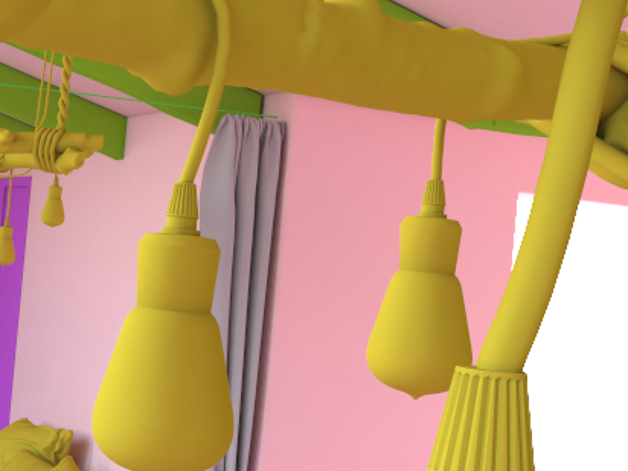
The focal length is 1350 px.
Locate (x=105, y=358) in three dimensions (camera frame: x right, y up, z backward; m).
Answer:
(-1.37, -0.81, -8.81)

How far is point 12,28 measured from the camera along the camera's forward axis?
14.6 inches

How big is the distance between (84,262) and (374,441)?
308cm

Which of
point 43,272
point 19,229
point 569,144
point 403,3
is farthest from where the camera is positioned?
point 19,229

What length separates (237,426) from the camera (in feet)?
22.2

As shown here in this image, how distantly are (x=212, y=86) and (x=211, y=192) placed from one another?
5830 millimetres

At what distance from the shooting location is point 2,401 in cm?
1085

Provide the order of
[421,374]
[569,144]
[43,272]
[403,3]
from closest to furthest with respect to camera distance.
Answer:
1. [569,144]
2. [421,374]
3. [403,3]
4. [43,272]

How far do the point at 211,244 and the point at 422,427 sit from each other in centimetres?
641

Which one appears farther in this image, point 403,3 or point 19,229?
point 19,229

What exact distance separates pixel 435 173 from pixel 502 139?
20.3 feet

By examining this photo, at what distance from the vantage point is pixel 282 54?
1.03 meters

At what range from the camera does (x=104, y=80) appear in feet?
21.9

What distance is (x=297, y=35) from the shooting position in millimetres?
1036

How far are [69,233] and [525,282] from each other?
9.56 meters

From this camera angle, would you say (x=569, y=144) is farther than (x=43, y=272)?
No

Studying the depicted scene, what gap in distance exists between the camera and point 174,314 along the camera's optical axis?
930 millimetres

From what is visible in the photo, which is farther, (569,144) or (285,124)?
(285,124)

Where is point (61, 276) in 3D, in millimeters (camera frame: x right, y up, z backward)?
(-1842, -300, -9753)

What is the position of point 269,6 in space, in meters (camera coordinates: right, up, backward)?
(-0.03, 0.17, -1.02)

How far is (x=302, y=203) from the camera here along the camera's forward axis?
686 cm

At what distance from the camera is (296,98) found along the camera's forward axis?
6.83 meters

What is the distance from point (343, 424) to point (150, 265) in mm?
6152
